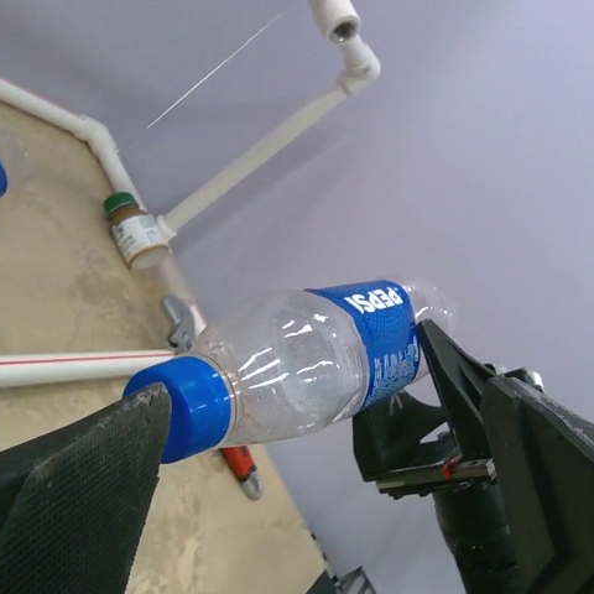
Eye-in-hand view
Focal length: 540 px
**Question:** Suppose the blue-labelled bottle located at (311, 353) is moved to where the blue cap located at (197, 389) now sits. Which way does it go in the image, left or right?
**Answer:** left

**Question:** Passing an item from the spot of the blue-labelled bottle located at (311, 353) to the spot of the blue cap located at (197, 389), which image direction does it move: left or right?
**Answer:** left

